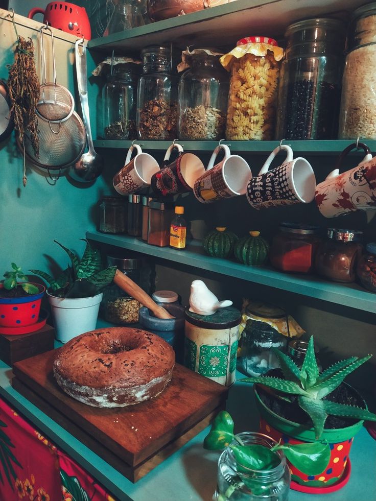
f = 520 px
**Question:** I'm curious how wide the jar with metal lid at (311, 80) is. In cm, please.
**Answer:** It's about 9.4cm across.

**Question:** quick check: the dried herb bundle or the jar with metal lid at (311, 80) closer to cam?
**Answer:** The jar with metal lid is closer to the camera.

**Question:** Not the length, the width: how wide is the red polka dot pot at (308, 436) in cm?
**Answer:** It's about 14.9cm across.

